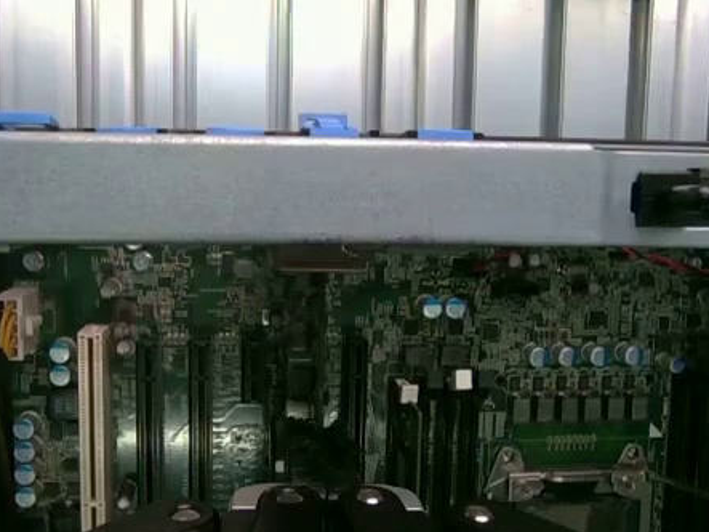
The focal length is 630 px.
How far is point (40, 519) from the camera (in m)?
0.25
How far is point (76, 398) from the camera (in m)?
0.24
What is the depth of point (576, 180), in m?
0.10
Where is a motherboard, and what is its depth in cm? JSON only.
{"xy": [504, 372], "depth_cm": 26.2}
